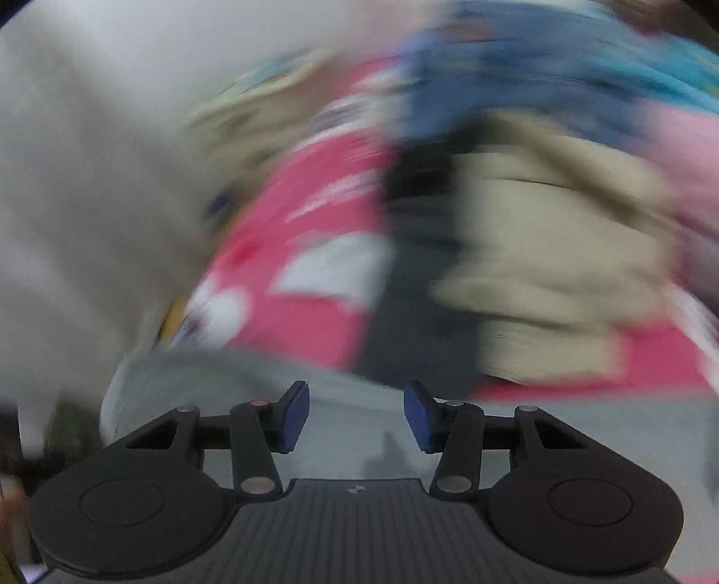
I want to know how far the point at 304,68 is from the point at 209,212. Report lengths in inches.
32.3
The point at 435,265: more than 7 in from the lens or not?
Yes
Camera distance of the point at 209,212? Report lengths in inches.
55.9
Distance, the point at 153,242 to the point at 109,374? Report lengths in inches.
22.3
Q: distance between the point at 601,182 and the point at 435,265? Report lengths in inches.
8.4
